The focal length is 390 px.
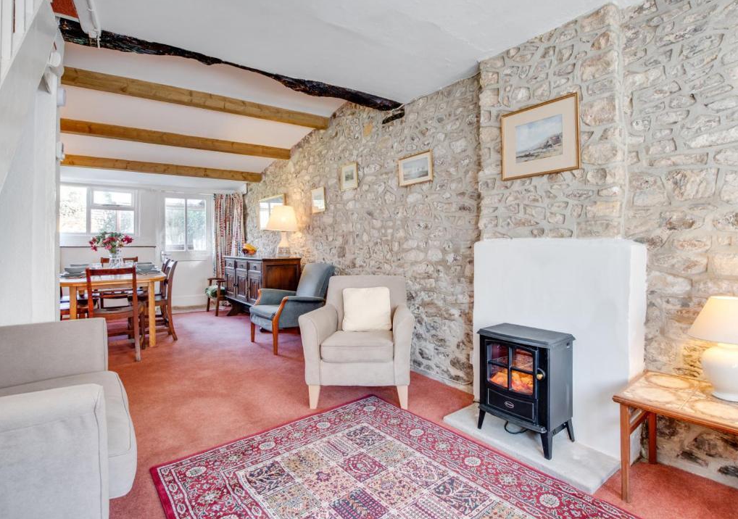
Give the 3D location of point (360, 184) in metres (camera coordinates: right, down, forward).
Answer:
(-0.09, -0.80, 4.10)

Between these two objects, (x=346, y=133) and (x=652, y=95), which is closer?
(x=652, y=95)

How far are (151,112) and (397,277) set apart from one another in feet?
11.2

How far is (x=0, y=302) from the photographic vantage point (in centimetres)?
213

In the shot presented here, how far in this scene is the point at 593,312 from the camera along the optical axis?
6.95 feet

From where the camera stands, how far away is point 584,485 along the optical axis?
1.77 meters

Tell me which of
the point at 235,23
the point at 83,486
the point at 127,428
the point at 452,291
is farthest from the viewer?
the point at 452,291

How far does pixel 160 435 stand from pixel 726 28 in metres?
3.67

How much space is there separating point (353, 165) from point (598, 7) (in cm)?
254

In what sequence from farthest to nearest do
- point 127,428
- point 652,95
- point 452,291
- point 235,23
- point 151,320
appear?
point 151,320
point 452,291
point 235,23
point 652,95
point 127,428

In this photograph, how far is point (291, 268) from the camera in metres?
5.23

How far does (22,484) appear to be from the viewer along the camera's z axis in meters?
0.99

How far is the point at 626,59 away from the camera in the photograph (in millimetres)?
2110

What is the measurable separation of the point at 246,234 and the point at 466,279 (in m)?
5.11

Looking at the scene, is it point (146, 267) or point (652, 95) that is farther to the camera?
point (146, 267)

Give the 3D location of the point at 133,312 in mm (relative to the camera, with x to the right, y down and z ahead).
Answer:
(-2419, 539, 3955)

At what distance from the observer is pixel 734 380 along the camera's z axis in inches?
64.0

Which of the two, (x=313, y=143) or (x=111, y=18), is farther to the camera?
(x=313, y=143)

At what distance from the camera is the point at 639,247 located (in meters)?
2.03

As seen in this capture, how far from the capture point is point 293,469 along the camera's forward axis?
1.96m

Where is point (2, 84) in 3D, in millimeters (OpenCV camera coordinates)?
(-1222, -584, 1286)

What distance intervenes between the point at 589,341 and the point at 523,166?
1116 mm

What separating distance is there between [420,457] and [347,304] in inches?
52.1
